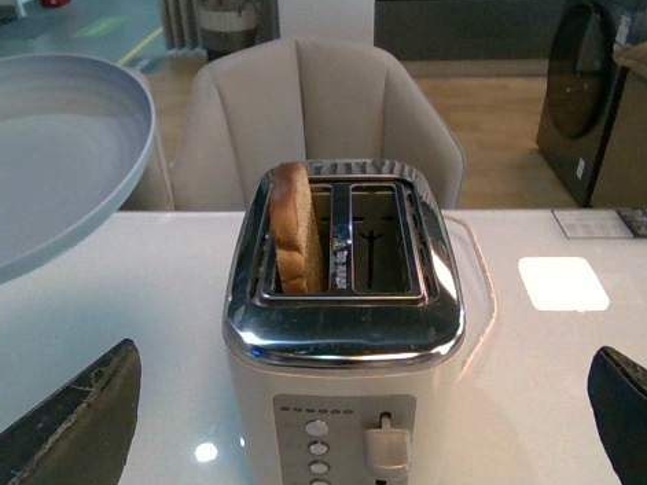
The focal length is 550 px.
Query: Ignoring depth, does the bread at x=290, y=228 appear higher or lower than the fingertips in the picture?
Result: The bread at x=290, y=228 is higher in the picture.
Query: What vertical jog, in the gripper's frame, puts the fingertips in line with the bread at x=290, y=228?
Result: Go 106 millimeters down.
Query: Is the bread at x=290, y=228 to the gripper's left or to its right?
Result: Looks like left.
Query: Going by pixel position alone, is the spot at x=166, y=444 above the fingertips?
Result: No.
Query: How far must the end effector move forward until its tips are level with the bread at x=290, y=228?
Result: 245 millimeters.
